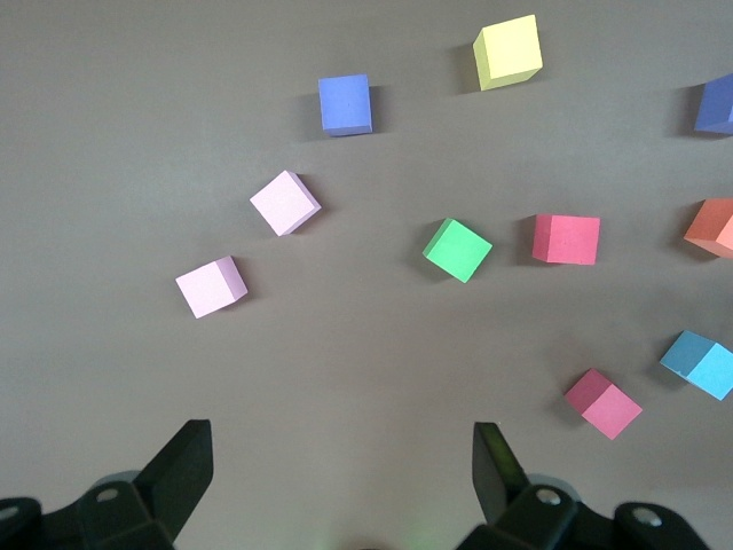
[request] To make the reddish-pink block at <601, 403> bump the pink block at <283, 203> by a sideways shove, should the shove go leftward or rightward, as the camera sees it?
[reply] Leftward.
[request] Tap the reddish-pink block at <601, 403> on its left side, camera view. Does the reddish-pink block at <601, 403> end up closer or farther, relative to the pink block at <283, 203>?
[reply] Farther.
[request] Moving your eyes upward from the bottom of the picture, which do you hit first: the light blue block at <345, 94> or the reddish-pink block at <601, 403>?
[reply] The reddish-pink block.
